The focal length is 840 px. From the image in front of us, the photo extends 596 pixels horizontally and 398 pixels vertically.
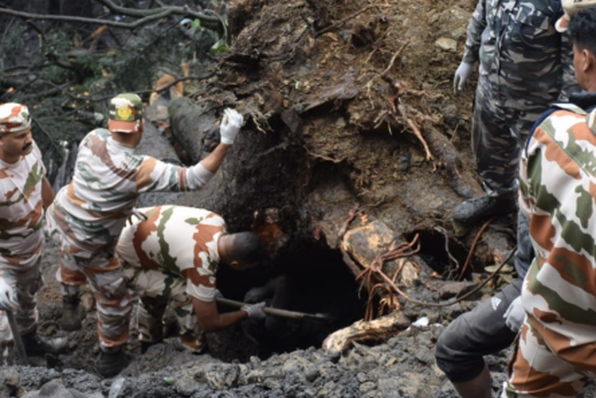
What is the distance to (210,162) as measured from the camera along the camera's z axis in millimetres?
4869

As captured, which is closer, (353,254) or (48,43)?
(353,254)

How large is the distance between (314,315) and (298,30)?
2029 mm

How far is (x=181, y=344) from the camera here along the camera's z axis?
6.07m

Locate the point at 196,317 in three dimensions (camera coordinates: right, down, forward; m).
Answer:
(-0.71, 0.83, 5.92)

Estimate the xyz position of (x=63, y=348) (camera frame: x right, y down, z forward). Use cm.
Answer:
(-173, 110, 622)

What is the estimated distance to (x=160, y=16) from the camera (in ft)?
25.9

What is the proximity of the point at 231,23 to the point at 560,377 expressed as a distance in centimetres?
425

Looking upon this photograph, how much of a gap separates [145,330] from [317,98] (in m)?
2.18

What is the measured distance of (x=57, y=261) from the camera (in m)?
7.13

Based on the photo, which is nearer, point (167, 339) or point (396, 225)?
point (396, 225)

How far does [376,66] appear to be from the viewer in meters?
5.85

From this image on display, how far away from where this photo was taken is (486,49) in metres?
4.50

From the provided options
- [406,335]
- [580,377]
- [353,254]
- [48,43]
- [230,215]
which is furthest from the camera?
[48,43]

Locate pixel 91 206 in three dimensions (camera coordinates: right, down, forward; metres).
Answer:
(-1.30, 0.05, 5.30)

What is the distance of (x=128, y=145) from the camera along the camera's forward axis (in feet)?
16.9

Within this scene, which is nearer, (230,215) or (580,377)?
(580,377)

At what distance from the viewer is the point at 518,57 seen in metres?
4.25

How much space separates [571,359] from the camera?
232 centimetres

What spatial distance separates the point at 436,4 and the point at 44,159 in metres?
3.89

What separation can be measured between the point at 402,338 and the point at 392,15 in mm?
2730

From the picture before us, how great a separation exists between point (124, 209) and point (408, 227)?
5.90 ft

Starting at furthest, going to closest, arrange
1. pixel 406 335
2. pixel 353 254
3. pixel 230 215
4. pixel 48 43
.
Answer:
pixel 48 43
pixel 230 215
pixel 353 254
pixel 406 335
